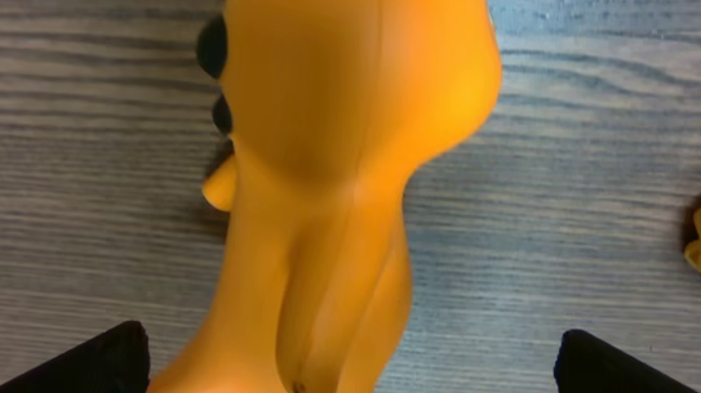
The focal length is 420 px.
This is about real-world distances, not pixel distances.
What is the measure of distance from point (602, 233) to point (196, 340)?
0.145m

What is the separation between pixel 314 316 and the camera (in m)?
0.087

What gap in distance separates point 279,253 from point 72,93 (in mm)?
109

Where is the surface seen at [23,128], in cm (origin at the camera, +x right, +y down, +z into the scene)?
(-12.0, -2.5, 15.4)

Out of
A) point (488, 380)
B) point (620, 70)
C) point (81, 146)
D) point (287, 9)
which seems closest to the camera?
point (287, 9)

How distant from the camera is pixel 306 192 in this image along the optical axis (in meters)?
0.090

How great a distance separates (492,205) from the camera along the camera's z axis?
0.154 metres

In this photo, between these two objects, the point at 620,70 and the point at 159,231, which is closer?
the point at 620,70

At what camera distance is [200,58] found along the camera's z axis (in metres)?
0.092

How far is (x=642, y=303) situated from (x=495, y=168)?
8.5 centimetres

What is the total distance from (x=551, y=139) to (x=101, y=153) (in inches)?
6.41

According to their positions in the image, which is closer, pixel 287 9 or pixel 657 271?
pixel 287 9

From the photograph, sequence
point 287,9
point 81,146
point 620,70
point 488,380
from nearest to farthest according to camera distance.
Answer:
point 287,9 → point 620,70 → point 81,146 → point 488,380

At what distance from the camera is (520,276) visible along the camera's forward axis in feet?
0.536

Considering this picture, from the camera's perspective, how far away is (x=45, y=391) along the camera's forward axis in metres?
0.065

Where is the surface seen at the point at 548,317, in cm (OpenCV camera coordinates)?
(8.1, 5.0, 17.0)

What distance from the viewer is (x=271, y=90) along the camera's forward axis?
0.282 ft

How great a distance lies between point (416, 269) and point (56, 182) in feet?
0.471

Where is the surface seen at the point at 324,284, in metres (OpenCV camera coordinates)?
(-0.005, 0.018, 0.088)

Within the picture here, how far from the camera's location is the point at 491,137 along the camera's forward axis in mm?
145

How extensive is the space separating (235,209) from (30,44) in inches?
4.21

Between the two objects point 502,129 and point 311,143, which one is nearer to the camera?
point 311,143

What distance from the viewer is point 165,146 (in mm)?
153
